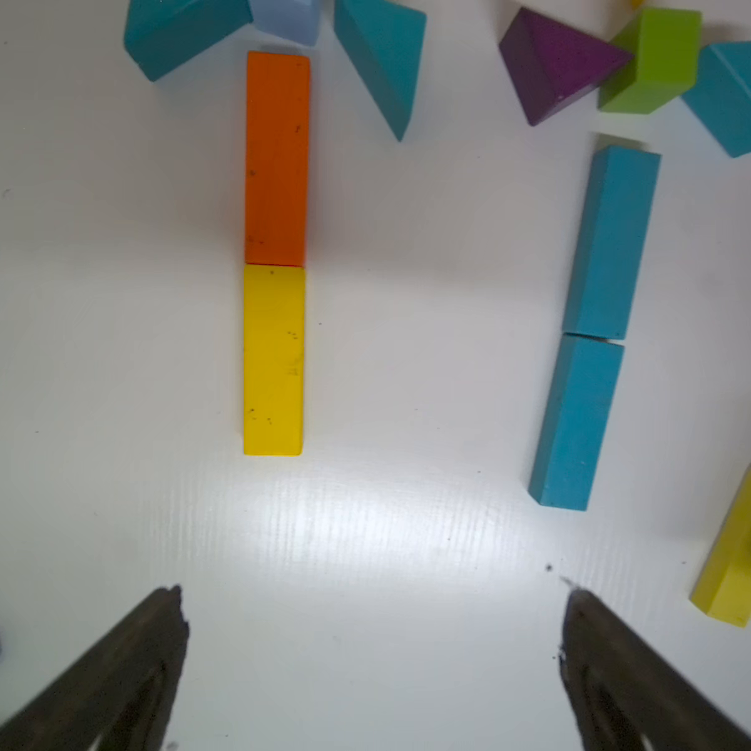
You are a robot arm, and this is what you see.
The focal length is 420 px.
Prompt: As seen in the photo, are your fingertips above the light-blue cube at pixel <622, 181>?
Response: no

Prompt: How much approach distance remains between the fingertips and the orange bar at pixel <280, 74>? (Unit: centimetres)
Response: 16.9 centimeters

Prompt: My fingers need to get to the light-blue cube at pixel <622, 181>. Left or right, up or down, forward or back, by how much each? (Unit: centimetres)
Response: right 12.8 centimeters / up 7.4 centimeters / forward 17.2 centimeters

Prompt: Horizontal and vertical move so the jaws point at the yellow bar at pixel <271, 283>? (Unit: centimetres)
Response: left 5.0 centimeters / up 3.2 centimeters

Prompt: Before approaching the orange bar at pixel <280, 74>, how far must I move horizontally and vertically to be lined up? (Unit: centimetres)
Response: left 4.3 centimeters / up 11.6 centimeters

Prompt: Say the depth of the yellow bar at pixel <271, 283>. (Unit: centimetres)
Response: 20.6 centimeters

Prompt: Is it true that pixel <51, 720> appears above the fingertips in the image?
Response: no

